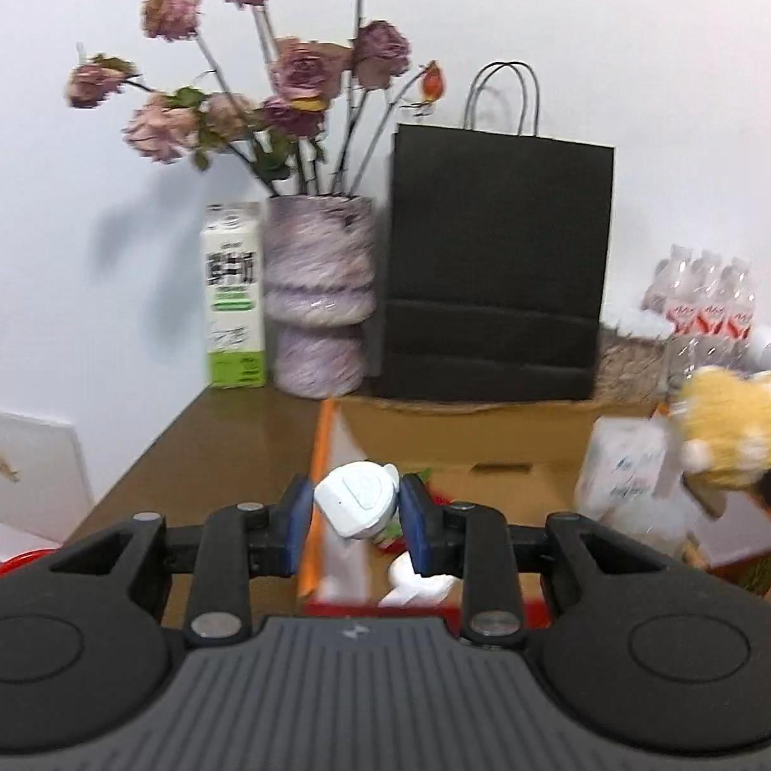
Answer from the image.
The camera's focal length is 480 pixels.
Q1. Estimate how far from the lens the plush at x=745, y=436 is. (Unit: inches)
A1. Maybe 6.3 in.

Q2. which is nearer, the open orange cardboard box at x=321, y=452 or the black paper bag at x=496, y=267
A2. The open orange cardboard box sits closer.

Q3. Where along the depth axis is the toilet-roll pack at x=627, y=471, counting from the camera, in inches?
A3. The depth is 12.8 in.

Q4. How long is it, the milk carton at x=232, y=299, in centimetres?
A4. Around 23.4 cm long.

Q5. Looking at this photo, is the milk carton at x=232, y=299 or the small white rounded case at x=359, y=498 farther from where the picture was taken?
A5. The milk carton is the more distant one.

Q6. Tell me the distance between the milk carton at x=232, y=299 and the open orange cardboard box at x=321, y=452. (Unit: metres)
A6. Best guess: 0.317 m.

